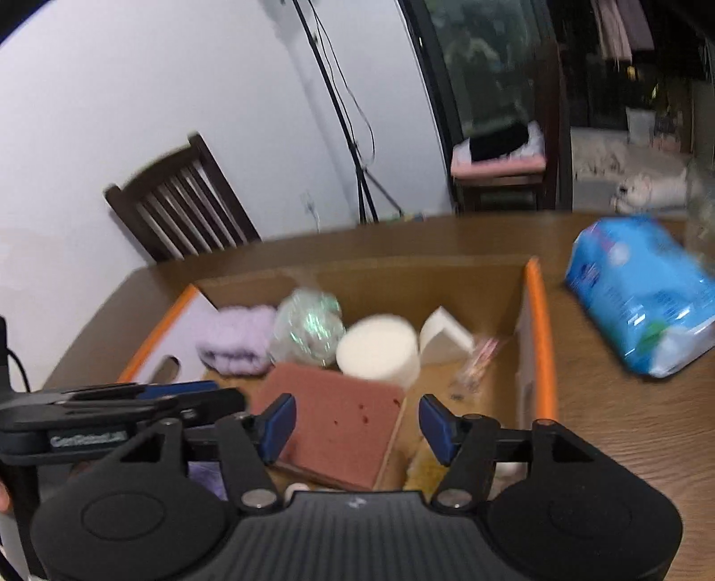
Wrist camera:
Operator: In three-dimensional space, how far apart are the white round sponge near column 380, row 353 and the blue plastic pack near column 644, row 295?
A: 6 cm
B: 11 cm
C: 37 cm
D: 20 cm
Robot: D
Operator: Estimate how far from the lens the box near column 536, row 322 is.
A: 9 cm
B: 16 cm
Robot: B
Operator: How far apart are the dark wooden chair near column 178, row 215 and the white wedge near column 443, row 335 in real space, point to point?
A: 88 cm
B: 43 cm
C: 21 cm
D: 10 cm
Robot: A
